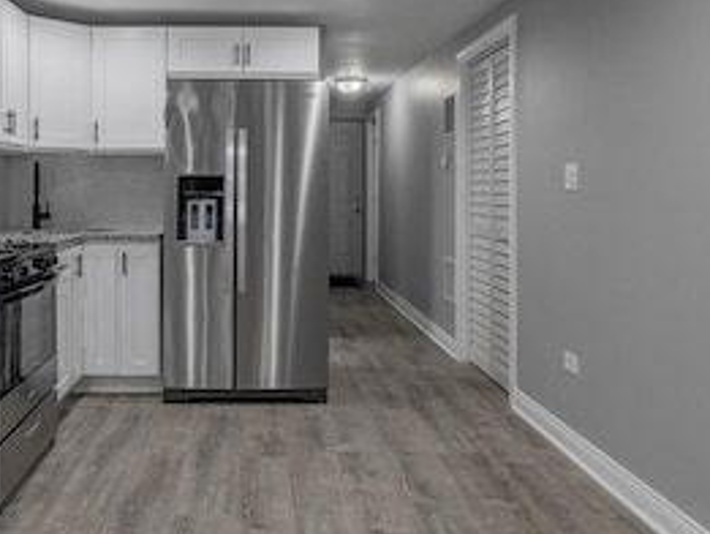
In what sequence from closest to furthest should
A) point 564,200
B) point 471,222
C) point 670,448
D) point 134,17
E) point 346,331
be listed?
point 670,448
point 564,200
point 134,17
point 471,222
point 346,331

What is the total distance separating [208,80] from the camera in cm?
414

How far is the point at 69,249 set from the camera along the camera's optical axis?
402 cm

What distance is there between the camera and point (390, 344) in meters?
6.08

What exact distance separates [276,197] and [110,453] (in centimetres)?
167

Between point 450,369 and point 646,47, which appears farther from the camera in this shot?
point 450,369

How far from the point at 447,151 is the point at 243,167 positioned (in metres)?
2.05

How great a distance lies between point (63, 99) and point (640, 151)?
3212 millimetres

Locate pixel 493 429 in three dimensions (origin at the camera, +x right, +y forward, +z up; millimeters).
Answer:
(686, 4044, -822)

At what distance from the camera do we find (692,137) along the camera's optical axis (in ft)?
8.76

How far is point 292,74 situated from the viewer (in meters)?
4.57

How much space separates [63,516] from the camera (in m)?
2.75

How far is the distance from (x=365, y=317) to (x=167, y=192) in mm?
3515

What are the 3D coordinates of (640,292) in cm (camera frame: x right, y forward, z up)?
(108, 303, -8)

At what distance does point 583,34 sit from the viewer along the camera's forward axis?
3.43m

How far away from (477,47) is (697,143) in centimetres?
246

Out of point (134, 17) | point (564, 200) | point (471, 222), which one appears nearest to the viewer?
point (564, 200)

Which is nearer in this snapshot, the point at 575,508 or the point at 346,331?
the point at 575,508

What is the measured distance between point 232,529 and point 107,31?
3.13 m

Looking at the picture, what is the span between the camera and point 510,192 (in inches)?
175

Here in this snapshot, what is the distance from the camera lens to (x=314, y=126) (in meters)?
4.22

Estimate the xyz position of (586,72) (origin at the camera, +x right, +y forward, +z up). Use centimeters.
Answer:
(102, 342, 90)

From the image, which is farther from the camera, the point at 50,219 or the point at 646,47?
the point at 50,219
